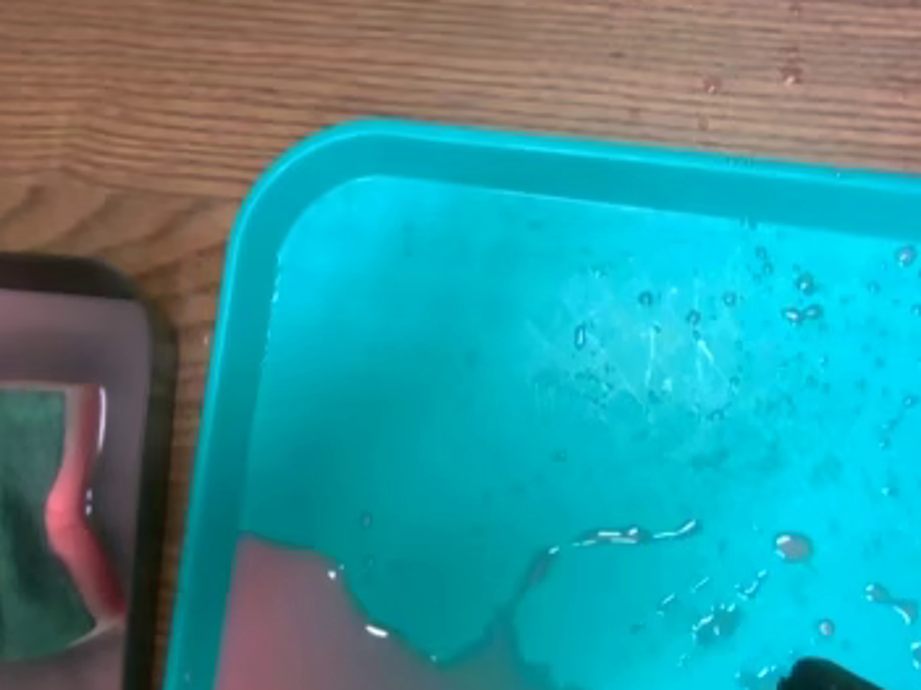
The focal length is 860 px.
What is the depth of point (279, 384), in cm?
29.2
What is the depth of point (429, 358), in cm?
28.5
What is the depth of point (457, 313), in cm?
28.3
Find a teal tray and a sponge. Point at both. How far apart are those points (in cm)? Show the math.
Teal tray: pixel (819, 376), depth ≈ 26.7 cm
Sponge: pixel (9, 436), depth ≈ 27.6 cm
Gap across the image ≈ 25.9 cm
Depth gap = 27.6 - 26.7 = 0.9 cm
Straight-line distance = √(gap across the image² + depth gap²) = √(25.9² + 0.9²) = 25.9 cm
